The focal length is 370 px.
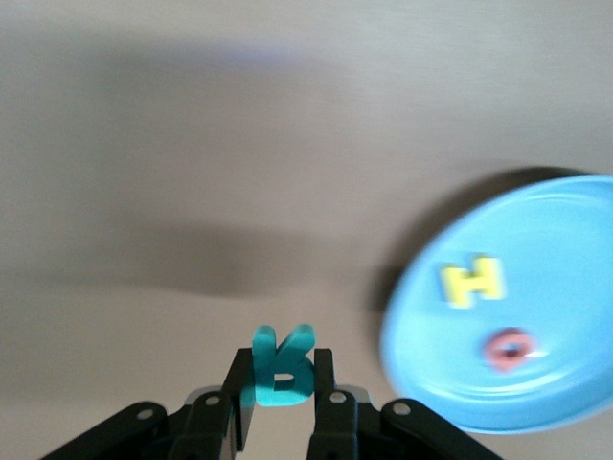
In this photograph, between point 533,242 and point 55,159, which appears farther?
point 533,242

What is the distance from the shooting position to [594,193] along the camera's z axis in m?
0.207

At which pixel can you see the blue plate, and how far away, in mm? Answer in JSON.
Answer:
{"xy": [564, 231], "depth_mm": 224}

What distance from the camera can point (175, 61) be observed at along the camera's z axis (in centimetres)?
18.0

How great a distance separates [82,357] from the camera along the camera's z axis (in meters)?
0.254

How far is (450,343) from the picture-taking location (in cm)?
25.6

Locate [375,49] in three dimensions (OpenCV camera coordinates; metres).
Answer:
(0.033, -0.090, 0.182)

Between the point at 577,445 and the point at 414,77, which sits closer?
the point at 414,77

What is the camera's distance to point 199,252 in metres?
0.224

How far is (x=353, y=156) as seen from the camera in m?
0.204

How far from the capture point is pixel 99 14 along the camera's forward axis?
0.170 meters

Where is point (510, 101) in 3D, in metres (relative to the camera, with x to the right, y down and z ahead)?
(0.107, -0.069, 0.195)

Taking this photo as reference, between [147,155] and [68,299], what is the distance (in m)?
0.113

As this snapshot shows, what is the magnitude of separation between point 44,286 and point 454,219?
256 mm

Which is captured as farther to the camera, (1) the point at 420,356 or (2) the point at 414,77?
(1) the point at 420,356

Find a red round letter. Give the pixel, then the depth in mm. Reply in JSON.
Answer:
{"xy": [510, 349], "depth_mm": 257}

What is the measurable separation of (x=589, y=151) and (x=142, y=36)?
0.806ft

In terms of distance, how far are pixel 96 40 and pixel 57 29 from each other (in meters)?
0.017

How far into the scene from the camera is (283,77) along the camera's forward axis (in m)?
0.185
